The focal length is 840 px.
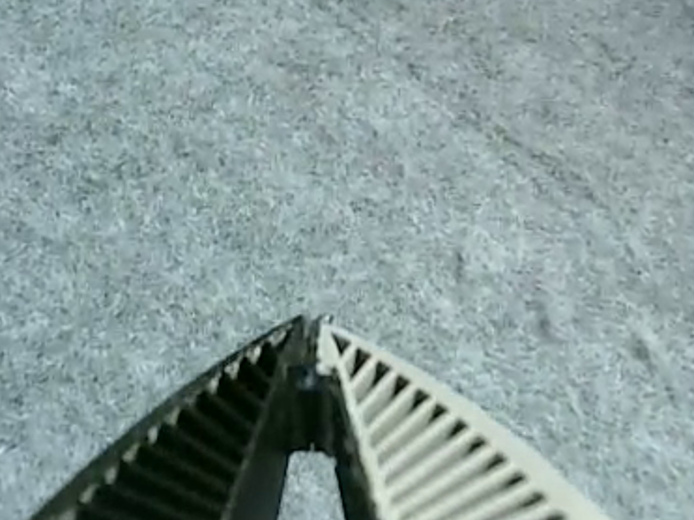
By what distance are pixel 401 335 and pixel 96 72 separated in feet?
0.38

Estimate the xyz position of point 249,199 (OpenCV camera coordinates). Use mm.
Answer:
(-26, -16, 226)

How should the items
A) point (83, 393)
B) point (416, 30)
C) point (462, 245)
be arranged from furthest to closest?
point (416, 30)
point (462, 245)
point (83, 393)

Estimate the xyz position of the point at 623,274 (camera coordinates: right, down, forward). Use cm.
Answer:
(7.3, 0.4, 22.4)

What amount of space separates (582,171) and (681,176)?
0.03 meters

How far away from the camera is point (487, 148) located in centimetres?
23.8

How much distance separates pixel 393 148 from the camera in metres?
0.24

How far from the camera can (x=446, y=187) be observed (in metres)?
0.23

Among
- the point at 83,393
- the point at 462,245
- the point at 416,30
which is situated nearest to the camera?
the point at 83,393

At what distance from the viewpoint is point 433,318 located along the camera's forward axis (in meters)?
0.21

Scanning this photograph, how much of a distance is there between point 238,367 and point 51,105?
148 millimetres

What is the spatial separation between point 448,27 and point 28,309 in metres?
0.15

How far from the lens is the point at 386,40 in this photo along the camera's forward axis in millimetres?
253

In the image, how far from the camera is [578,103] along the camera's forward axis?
247 millimetres

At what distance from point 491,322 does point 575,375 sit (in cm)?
2.4

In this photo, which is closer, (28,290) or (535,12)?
(28,290)

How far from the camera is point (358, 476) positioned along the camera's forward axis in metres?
0.10

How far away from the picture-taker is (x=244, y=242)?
0.724ft

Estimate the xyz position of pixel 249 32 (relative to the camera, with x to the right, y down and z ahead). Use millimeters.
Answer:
(-29, -68, 251)

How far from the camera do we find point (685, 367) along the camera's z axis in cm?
21.3

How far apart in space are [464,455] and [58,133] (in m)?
0.17

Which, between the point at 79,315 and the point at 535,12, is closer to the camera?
the point at 79,315

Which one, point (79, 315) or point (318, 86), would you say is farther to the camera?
point (318, 86)
